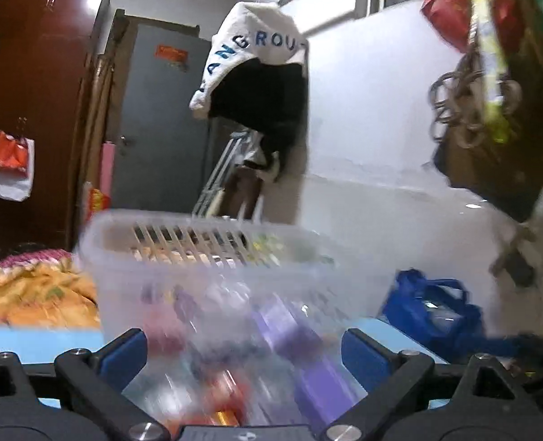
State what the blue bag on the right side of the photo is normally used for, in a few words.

carrying things

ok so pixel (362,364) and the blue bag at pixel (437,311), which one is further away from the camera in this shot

blue bag at pixel (437,311)

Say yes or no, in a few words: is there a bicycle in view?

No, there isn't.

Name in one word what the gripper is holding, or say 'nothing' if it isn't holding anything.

nothing

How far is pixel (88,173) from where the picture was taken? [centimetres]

234

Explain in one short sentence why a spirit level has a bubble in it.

The bubble sits in the middle of its tube when the surface is level.

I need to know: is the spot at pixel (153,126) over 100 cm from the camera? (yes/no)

yes

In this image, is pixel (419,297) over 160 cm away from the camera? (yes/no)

no

